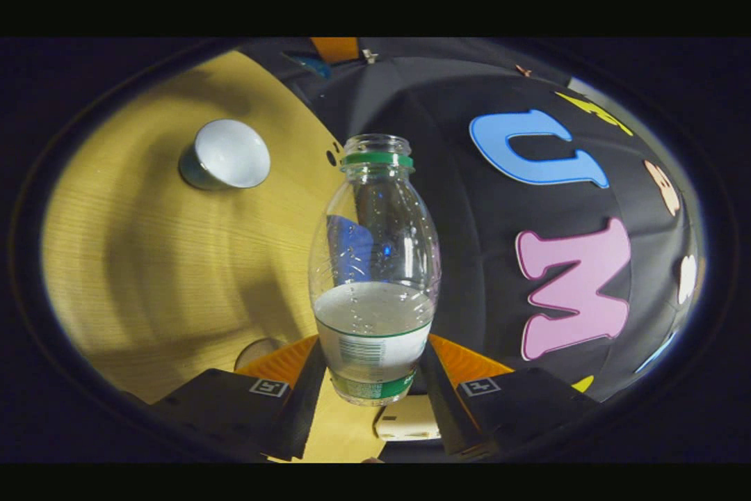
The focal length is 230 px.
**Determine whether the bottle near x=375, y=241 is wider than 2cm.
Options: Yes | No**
Yes

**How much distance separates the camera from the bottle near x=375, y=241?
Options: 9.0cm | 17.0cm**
9.0cm

